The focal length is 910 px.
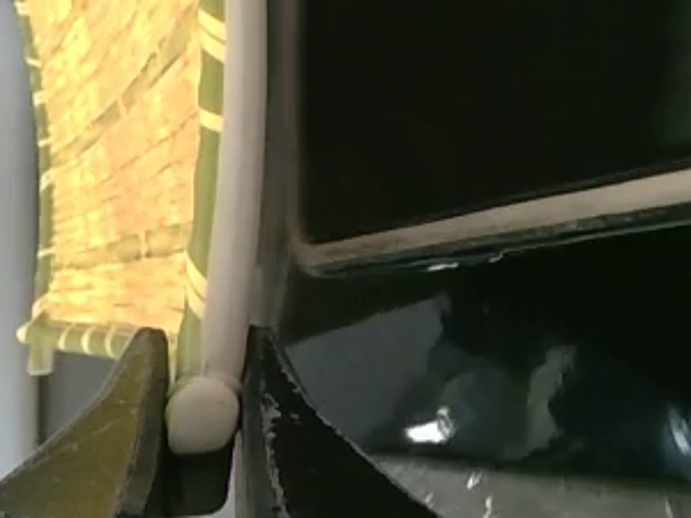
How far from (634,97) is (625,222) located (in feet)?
0.052

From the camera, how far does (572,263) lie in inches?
5.13

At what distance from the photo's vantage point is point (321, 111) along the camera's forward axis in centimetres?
17.3

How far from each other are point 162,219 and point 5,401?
10.51 inches

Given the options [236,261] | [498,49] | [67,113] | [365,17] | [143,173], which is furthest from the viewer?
[67,113]

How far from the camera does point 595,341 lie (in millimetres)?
130

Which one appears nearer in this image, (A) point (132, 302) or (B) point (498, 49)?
(B) point (498, 49)

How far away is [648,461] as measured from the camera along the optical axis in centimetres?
12.7

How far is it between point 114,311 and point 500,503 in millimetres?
102

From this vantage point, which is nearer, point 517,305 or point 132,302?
point 517,305

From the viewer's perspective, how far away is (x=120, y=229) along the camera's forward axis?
20.5cm

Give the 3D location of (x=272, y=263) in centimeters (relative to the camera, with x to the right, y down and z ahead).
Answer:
(-1.5, 0.1, 18.6)

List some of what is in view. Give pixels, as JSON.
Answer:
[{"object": "yellow woven plate", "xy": [104, 10]}]

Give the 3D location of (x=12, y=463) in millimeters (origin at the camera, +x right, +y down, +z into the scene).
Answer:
(-158, 97, 416)

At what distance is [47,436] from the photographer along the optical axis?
0.426 metres

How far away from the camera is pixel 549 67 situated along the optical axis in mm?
130

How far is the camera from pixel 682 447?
0.123m

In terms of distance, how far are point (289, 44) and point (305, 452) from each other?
111 millimetres
